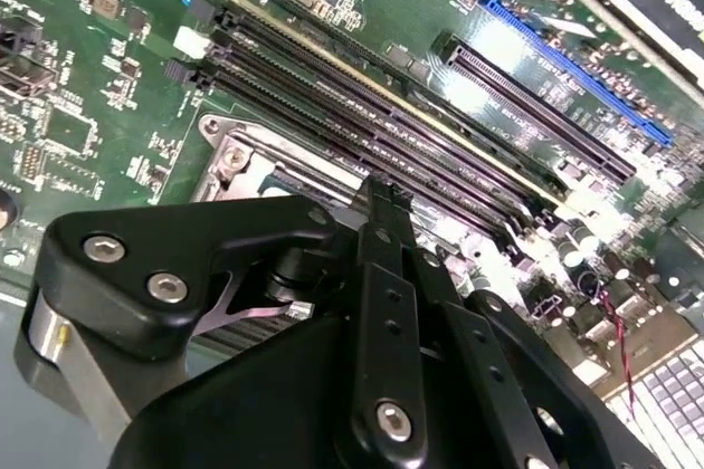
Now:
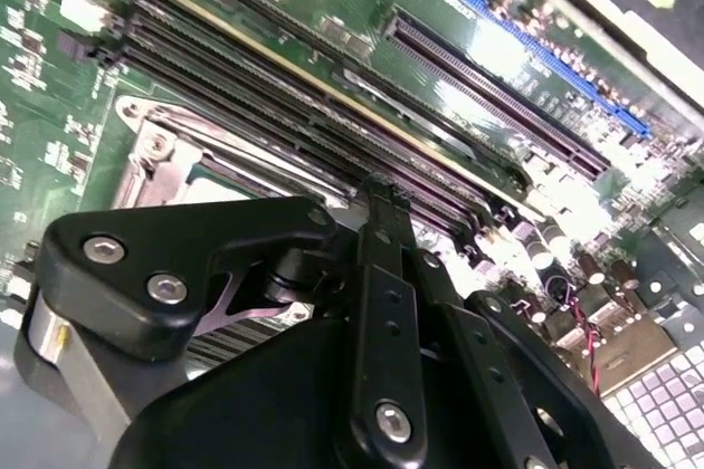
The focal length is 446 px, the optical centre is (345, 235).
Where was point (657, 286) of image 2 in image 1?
[675, 280]
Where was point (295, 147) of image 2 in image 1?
[359, 159]
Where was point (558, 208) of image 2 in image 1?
[587, 211]
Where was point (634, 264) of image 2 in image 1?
[652, 261]
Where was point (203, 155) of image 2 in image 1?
[276, 167]
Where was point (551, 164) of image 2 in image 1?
[582, 172]
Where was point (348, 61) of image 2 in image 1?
[411, 83]
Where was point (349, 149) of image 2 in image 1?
[406, 159]
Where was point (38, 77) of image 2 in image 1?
[130, 98]
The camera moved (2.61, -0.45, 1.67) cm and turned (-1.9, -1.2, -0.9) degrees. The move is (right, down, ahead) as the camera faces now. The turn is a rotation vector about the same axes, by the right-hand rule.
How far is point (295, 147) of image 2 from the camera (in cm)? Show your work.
In image 1: (359, 159)
Lens distortion: small
Without the rotation = (359, 159) rotated by (1.9, 1.2, 0.9) degrees = (370, 144)
Shift in x = 370 - 295 = 75 px
Pixels from centre = 370 - 345 = 25 px
Depth = (focal length * move right - pixels from centre * move ahead) / shift = (446 * 2.61 - 25 * 1.67) / 75 = (1164.06 - 41.75) / 75 = 1122.31 / 75 = 15.0 cm
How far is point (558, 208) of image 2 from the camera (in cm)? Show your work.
In image 1: (587, 211)
Lens distortion: small
Without the rotation = (587, 211) rotated by (1.9, 1.2, 0.9) degrees = (600, 200)
Shift in x = 600 - 558 = 42 px
Pixels from centre = 600 - 345 = 255 px
Depth = (focal length * move right - pixels from centre * move ahead) / shift = (446 * 2.61 - 255 * 1.67) / 42 = (1164.06 - 425.85) / 42 = 738.21 / 42 = 17.6 cm
